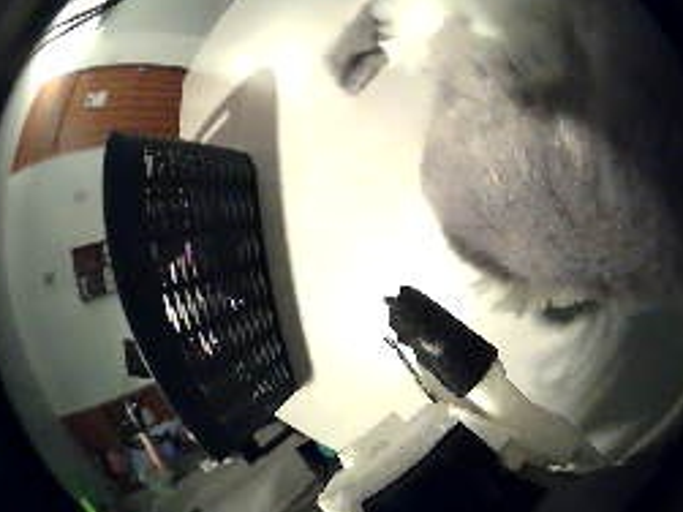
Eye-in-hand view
the camera and pixel (x=170, y=254) less than 8 cm apart? Return a boolean. Answer: False
Pixel (x=292, y=412): how much farther than pixel (x=404, y=382)? Reply in plain English. Answer: Around 14.8 cm, I think.
Work out how far pixel (x=322, y=183) is from the camera's viewpoint. Reply in plain English. Answer: 14.4 cm.
What's the depth of pixel (x=202, y=208) in this frame? Reply in plain English. Answer: 14.9 cm, roughly.
Find the distance between pixel (x=333, y=142) and the camera. Reply in plain English. Answer: Roughly 13.0 cm from the viewpoint.
Could you estimate how far pixel (x=306, y=170) is from the camera? Reply in plain English. Answer: 15.0 cm.
Using depth, how far is pixel (x=404, y=382) from pixel (x=306, y=170)? Reply in plain English. Answer: Around 18.1 cm, point to point.
Based on this photo, what's the distance between pixel (x=292, y=412) and pixel (x=170, y=254)? Reply in plain English. Answer: Just about 30.8 cm.
